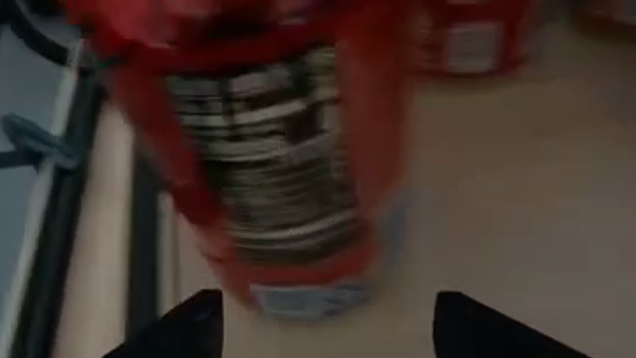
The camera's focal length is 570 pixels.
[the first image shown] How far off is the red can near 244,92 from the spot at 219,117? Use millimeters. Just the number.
7
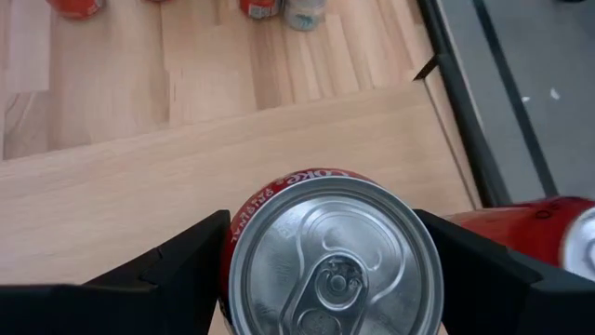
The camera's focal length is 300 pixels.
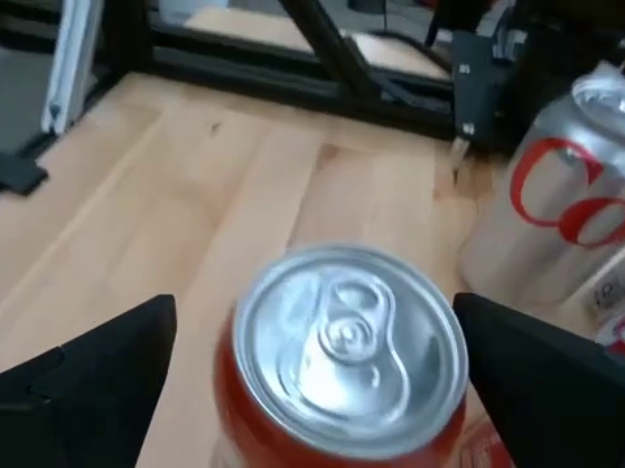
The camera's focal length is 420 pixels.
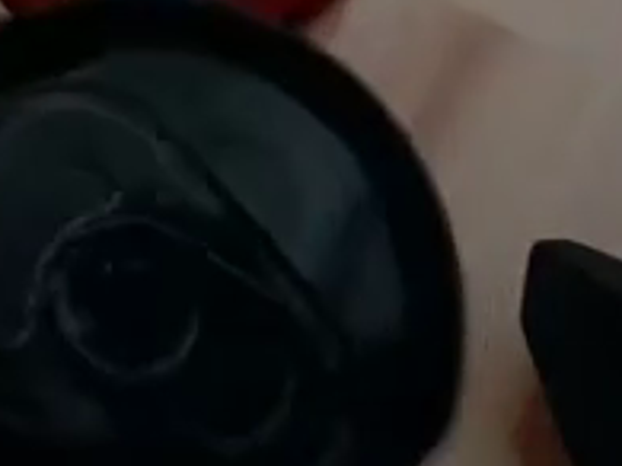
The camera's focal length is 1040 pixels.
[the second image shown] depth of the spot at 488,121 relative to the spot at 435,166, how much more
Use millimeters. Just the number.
1186
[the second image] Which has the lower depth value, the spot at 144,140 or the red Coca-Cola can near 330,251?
red Coca-Cola can near 330,251
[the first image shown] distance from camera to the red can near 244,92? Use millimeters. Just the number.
92
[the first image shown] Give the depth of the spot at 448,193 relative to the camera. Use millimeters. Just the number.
196
